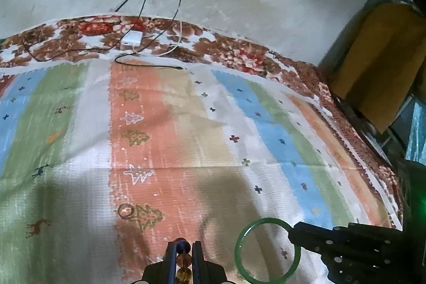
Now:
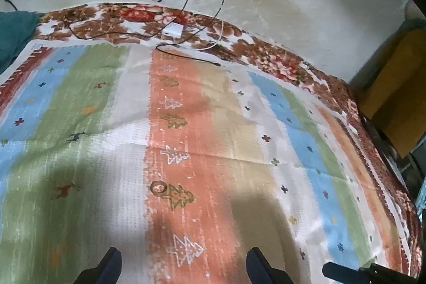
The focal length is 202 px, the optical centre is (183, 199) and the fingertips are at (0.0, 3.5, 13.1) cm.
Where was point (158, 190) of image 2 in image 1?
[126, 214]
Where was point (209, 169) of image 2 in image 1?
[176, 183]
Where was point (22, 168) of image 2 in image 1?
out of view
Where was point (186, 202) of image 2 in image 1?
[155, 222]
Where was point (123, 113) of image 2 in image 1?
[84, 137]
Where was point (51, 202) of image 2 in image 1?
[26, 240]
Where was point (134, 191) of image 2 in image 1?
[102, 218]
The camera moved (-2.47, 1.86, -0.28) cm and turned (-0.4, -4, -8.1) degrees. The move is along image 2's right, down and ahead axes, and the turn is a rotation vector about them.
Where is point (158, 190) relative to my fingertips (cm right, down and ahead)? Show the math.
Same point in image 1: (126, 214)
Lens distortion: too large to triangulate
Estimated depth ≈ 25.3 cm
Right of the camera = (x − centre x) × depth / focal length = (158 − 183) × 25.3 / 202 = -3.1 cm
Down from the camera = (y − centre y) × depth / focal length = (190 − 199) × 25.3 / 202 = -1.1 cm
Offset = (right, down, depth) − fingertips = (-3.1, -1.1, 25.3) − (0.0, 3.5, 13.1) = (-3.1, -4.6, 12.2) cm
If I closed now, would that point be between the fingertips? no
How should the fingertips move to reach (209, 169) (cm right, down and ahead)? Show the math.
Same point in image 1: (176, 183)
Lens distortion: small
With the camera's turn undone = (176, 183) rotated by (0.4, 4, 8.1) degrees = (192, 182)
Disparity in x = 192 − 209 = -17 px
Pixels from centre = 192 − 183 = 9 px
Depth = (focal length × move right − pixels from centre × move ahead) / disparity = (202 × (-2.47) − 9 × (-0.28)) / (-17) = (-498.94 − (-2.52)) / (-17) = -496.42 / (-17) = 29.2 cm
Right of the camera = (x − centre x) × depth / focal length = (209 − 183) × 29.2 / 202 = 3.8 cm
Down from the camera = (y − centre y) × depth / focal length = (169 − 199) × 29.2 / 202 = -4.3 cm
Offset = (right, down, depth) − fingertips = (3.8, -4.3, 29.2) − (0.0, 3.5, 13.1) = (3.8, -7.8, 16.1) cm
If I closed now, would that point be between the fingertips? no
